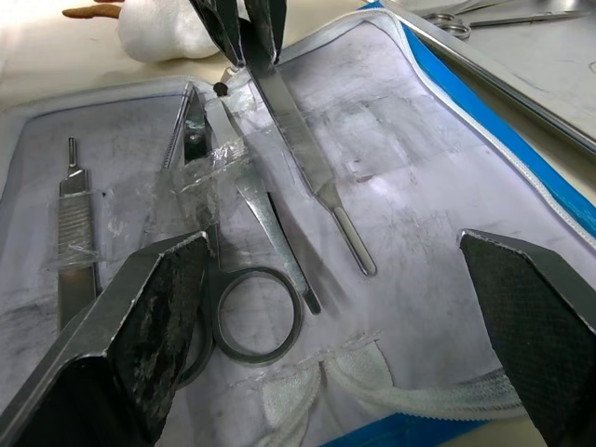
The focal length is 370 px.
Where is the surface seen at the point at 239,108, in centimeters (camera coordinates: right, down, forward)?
(-2.2, -4.2, 13.6)

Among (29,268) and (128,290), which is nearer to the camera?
(128,290)

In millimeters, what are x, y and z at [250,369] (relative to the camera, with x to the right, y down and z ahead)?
(-10, 33, 81)

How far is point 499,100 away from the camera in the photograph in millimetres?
140

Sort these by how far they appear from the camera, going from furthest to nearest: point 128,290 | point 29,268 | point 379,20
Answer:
point 379,20 > point 29,268 > point 128,290

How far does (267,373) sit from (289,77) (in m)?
0.113

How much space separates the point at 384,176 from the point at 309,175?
0.023m

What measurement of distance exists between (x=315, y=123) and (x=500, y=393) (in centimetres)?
9.4

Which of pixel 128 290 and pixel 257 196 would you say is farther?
pixel 257 196

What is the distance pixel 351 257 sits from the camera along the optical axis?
3.86 inches

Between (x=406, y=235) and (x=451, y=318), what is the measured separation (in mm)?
25

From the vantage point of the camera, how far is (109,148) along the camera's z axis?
128mm

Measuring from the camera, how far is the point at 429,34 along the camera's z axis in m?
0.158

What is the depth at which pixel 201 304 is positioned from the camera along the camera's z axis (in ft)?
0.289

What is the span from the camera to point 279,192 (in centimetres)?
11.0

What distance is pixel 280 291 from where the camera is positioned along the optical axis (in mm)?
93

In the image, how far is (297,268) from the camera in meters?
0.095

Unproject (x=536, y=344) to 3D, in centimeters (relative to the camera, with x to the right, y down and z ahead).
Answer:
(4.4, 2.3, 6.7)

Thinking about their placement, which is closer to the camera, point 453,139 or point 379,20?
point 453,139

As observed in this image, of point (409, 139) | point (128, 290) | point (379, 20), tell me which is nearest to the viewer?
point (128, 290)

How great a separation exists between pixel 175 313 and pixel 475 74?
0.470 ft

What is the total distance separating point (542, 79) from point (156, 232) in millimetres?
155

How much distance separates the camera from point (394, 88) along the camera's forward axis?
134 millimetres
